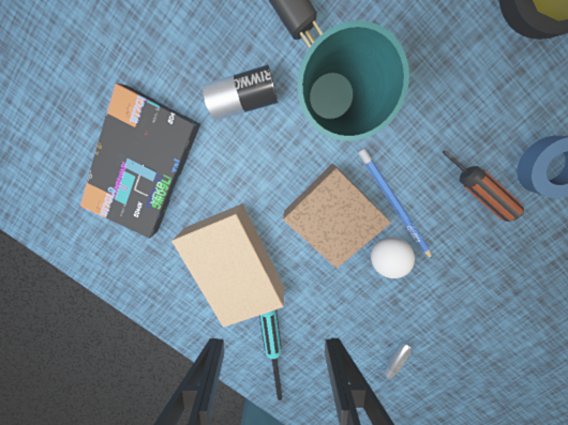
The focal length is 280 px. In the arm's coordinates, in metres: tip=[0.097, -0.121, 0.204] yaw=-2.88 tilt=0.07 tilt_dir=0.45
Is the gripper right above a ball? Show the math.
Ball: pixel (392, 257)
Spot straight below the gripper: (286, 205)
Error right in the image ≈ 0.106 m
Error up in the image ≈ -0.039 m
Image right, in the arm's axes = (cos(yaw), sin(yaw)) = (cos(-2.88), sin(-2.88)) = (-0.966, -0.259)
Image up, in the arm's axes = (-sin(yaw), cos(yaw)) = (0.259, -0.966)
Move = error right × image right + error up × image up = 0.106 × (-0.966, -0.259) + (-0.039) × (0.259, -0.966) = (-0.112, 0.010) m
Goal = tip + move = (0.097, -0.121) + (-0.112, 0.010) = (-0.015, -0.111) m
Distance to move = √((-0.112)² + 0.010²) = 0.112 m
Lined up (within 0.02 m)? 0.112 ≥ 0.02, so no
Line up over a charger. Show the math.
Charger: pixel (293, 5)
Spot straight below the gripper: (286, 205)
Error right in the image ≈ 0.002 m
Error up in the image ≈ 0.173 m
Image right, in the arm's axes = (cos(yaw), sin(yaw)) = (cos(-2.88), sin(-2.88)) = (-0.966, -0.259)
Image up, in the arm's axes = (-sin(yaw), cos(yaw)) = (0.259, -0.966)
Move = error right × image right + error up × image up = 0.002 × (-0.966, -0.259) + 0.173 × (0.259, -0.966) = (0.043, -0.168) m
Goal = tip + move = (0.097, -0.121) + (0.043, -0.168) = (0.140, -0.289) m
Distance to move = √(0.043² + (-0.168)²) = 0.173 m
Lined up before the move (within 0.02 m)? 0.173 ≥ 0.02, so no
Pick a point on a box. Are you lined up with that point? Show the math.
Box: pixel (334, 216)
Spot straight below the gripper: (286, 205)
Error right in the image ≈ 0.047 m
Error up in the image ≈ -0.001 m
Image right, in the arm's axes = (cos(yaw), sin(yaw)) = (cos(-2.88), sin(-2.88)) = (-0.966, -0.259)
Image up, in the arm's axes = (-sin(yaw), cos(yaw)) = (0.259, -0.966)
Move = error right × image right + error up × image up = 0.047 × (-0.966, -0.259) + (-0.001) × (0.259, -0.966) = (-0.046, -0.011) m
Goal = tip + move = (0.097, -0.121) + (-0.046, -0.011) = (0.051, -0.132) m
Distance to move = √((-0.046)² + (-0.011)²) = 0.047 m
Lined up (within 0.02 m)? 0.047 ≥ 0.02, so no
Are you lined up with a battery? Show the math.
Battery: pixel (240, 93)
Spot straight below the gripper: (286, 205)
Error right in the image ≈ -0.041 m
Error up in the image ≈ 0.110 m
Image right, in the arm's axes = (cos(yaw), sin(yaw)) = (cos(-2.88), sin(-2.88)) = (-0.966, -0.259)
Image up, in the arm's axes = (-sin(yaw), cos(yaw)) = (0.259, -0.966)
Move = error right × image right + error up × image up = -0.041 × (-0.966, -0.259) + 0.110 × (0.259, -0.966) = (0.068, -0.096) m
Goal = tip + move = (0.097, -0.121) + (0.068, -0.096) = (0.165, -0.217) m
Distance to move = √(0.068² + (-0.096)²) = 0.118 m
Lined up (within 0.02 m)? 0.118 ≥ 0.02, so no
